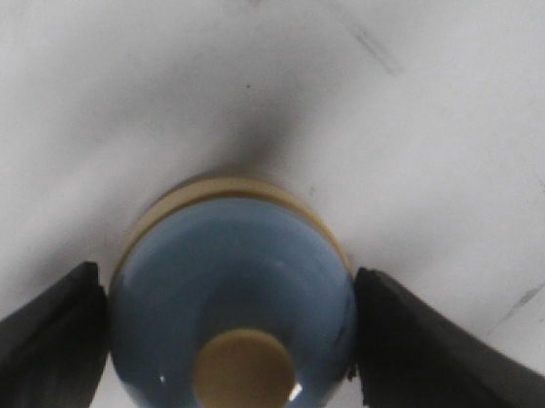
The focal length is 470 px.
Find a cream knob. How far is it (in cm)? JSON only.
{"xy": [242, 374], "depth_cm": 9.3}
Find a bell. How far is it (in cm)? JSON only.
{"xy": [215, 264], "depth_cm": 9.8}
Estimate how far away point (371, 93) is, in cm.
13.6
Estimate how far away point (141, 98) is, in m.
0.132
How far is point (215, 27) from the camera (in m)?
0.132
